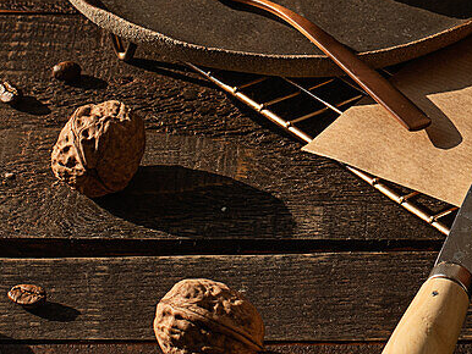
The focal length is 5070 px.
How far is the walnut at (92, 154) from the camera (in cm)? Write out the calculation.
Edge pixels: (98, 103), (98, 197)
Physical span ≈ 4.2 cm
Apparent span = 197 - 103 = 94 px
Depth = focal length · physical span / apparent span = 5070 · 4.2 / 94 = 226.5 cm
